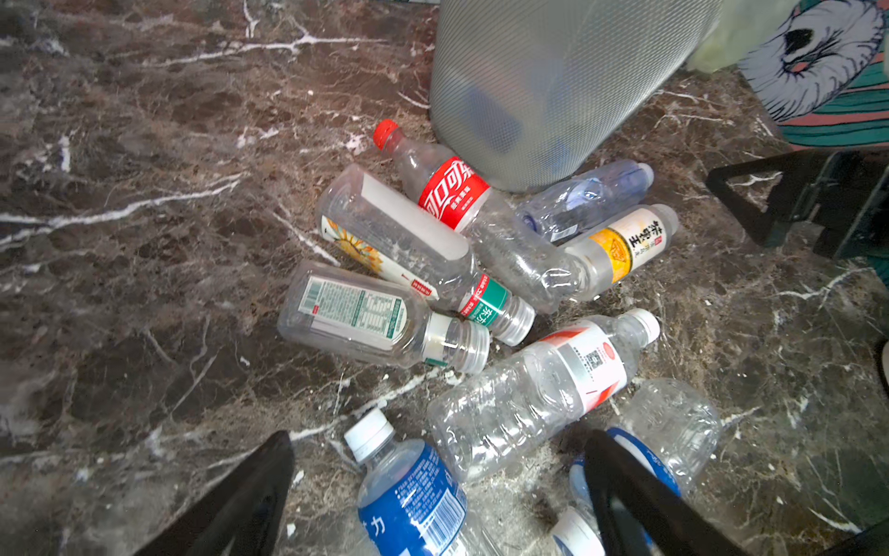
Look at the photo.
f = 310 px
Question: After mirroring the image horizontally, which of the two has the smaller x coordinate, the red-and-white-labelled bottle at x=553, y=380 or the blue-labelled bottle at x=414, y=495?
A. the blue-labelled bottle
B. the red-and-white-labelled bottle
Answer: B

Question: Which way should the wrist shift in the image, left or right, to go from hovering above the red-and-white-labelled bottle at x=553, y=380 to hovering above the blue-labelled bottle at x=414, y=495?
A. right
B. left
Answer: B

